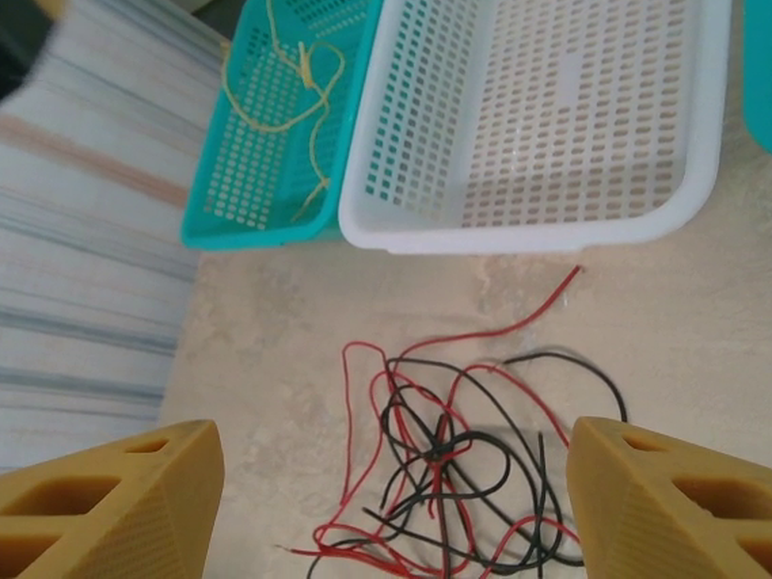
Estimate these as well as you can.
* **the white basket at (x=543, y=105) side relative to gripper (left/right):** right
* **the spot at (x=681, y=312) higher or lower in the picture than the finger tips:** higher
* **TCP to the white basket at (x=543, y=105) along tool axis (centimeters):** 39.0
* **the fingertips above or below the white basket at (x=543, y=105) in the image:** below
